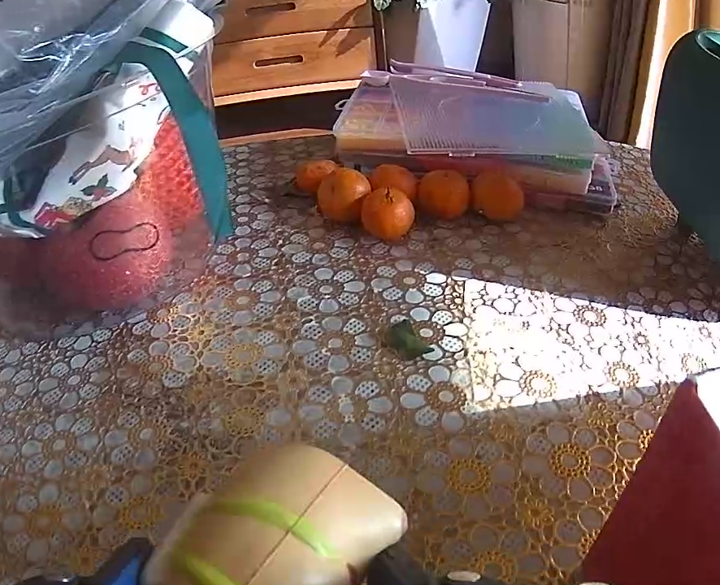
**quick q: the tan wooden toy seen at 270,578 under 0.05 meters from the cam?
1. No
2. Yes**
1. No

**Range to pixel 569,151?
1. 0.390 meters
2. 0.123 meters
3. 0.219 meters**
1. 0.390 meters

**Can you measure the tan wooden toy seen at 270,578 to pixel 569,151?
1. 0.362 meters
2. 0.796 meters
3. 0.537 meters
4. 1.181 meters**
1. 0.362 meters

**Order pixel 501,180 and pixel 78,565 by distance to the camera: which is closest?
1. pixel 78,565
2. pixel 501,180**
1. pixel 78,565

**How far is pixel 716,540 from where the picture was taken?
1. 0.134 meters
2. 0.266 meters
3. 0.067 meters**
1. 0.134 meters

**Check whether pixel 528,163 lies at a greater depth than pixel 134,201.
1. No
2. Yes**
2. Yes

